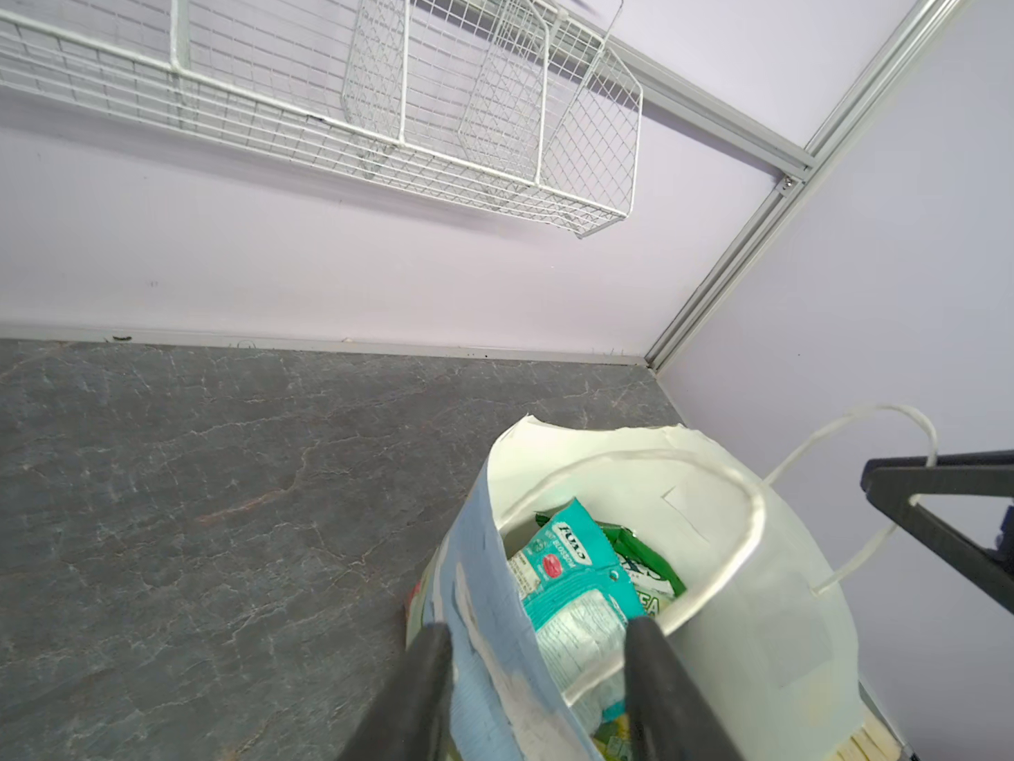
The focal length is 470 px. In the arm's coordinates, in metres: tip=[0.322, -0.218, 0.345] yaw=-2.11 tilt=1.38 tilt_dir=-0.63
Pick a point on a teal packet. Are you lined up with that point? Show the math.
Teal packet: at (574, 584)
Where the gripper would land if it went straight down: below the image
Offset right in the image ≈ 0.106 m
Offset up in the image ≈ 0.115 m
Image right, in the arm's axes = (cos(yaw), sin(yaw)) = (cos(-2.11), sin(-2.11)) = (-0.513, -0.858)
Image up, in the arm's axes = (-sin(yaw), cos(yaw)) = (0.858, -0.513)
Move = offset right × image right + offset up × image up = 0.106 × (-0.513, -0.858) + 0.115 × (0.858, -0.513) = (0.044, -0.150) m
New position = tip + move = (0.322, -0.218) + (0.044, -0.150) = (0.366, -0.368) m
Distance to move = √(0.044² + (-0.150)²) = 0.156 m
Lined up (within 0.02 m)? 0.156 ≥ 0.02, so no
